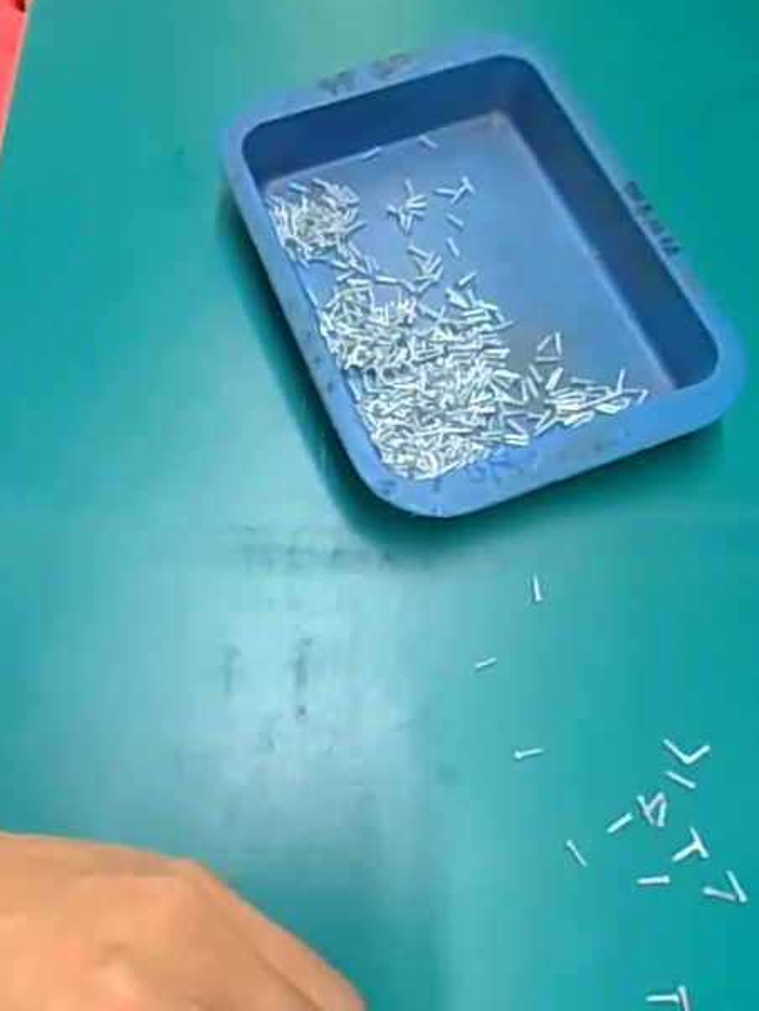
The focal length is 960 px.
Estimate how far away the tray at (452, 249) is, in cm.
30.2
